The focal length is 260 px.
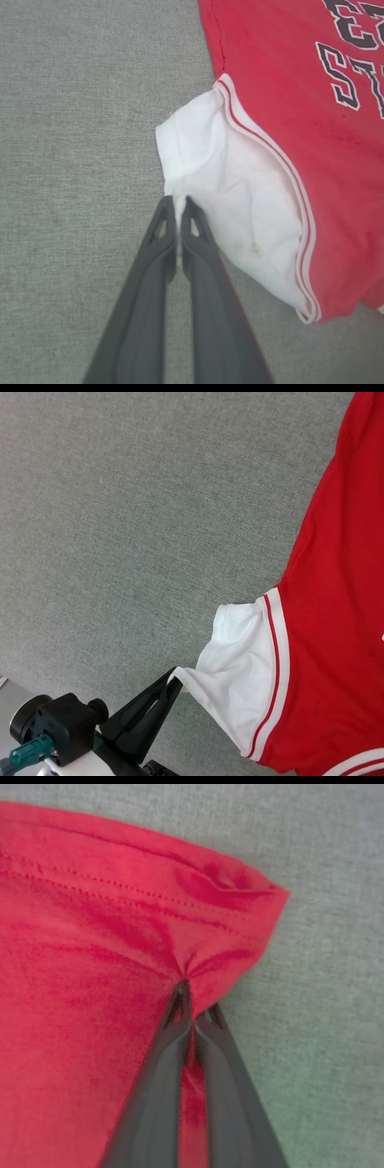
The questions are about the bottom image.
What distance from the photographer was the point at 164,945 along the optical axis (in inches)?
4.35

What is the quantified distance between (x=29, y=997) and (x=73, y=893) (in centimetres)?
4.9

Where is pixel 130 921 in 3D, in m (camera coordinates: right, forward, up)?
(-0.028, 0.115, 0.024)

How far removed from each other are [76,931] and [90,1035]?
0.154ft

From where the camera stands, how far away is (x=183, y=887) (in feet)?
0.34

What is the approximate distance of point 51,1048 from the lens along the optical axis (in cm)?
10.6

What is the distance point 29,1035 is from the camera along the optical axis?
0.345 feet

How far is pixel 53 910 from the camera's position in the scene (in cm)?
11.5

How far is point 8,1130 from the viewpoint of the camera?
0.10 meters

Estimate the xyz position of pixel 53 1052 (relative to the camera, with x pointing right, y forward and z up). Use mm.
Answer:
(-57, 106, -32)

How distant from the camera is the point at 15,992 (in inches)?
4.29

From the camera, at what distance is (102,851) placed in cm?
10.5

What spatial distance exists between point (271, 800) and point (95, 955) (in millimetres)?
103

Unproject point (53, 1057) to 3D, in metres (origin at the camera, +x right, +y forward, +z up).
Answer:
(-0.056, 0.105, -0.033)

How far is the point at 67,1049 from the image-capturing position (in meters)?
0.10

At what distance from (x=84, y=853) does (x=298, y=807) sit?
0.09 meters

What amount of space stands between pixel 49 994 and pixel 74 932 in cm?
2.9

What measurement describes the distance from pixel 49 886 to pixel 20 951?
0.03m
